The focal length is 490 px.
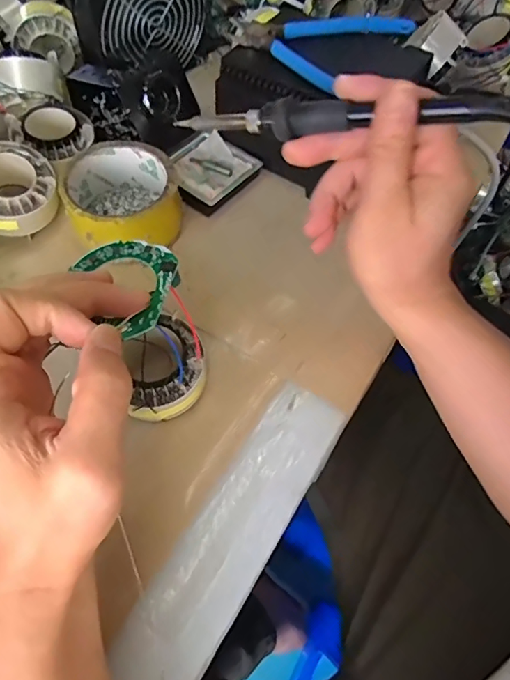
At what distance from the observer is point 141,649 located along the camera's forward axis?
0.27m

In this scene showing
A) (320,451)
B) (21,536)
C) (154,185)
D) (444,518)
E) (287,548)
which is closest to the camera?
(21,536)

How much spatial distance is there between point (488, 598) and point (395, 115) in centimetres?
44.5

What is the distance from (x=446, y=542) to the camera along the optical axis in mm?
481

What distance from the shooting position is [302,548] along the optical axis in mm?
921

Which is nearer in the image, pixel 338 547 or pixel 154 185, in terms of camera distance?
pixel 154 185

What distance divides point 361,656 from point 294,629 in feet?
1.40

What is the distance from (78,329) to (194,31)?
0.40 metres

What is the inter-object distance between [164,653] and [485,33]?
0.60 metres

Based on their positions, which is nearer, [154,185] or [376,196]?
[376,196]

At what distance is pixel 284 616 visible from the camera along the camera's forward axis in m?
0.81

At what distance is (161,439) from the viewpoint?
0.32 meters

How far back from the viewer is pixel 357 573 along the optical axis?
501 millimetres

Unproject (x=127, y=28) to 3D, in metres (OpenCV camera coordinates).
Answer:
(-0.111, -0.270, 0.421)

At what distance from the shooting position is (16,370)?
0.20 m

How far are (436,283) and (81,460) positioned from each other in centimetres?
21.6

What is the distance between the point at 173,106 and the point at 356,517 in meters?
0.43

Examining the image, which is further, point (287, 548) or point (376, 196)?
point (287, 548)

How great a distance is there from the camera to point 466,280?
0.79 m

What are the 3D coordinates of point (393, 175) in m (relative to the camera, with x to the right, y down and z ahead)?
(0.072, -0.085, 0.253)

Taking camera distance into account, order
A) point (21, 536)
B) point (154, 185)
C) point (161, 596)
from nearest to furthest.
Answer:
point (21, 536) < point (161, 596) < point (154, 185)

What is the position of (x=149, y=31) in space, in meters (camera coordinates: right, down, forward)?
(-0.096, -0.280, 0.442)

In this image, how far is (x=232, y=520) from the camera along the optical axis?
30.2 centimetres
